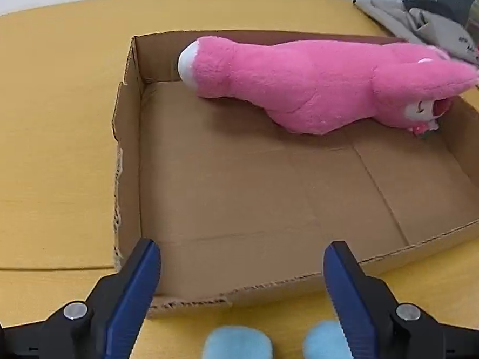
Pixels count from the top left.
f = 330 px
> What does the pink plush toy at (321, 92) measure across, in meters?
Approximately 0.115 m
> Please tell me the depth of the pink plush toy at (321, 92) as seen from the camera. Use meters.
Approximately 0.355 m
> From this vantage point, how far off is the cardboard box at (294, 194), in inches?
Approximately 14.1 in
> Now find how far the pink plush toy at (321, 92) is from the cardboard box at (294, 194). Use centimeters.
Approximately 11.6 cm
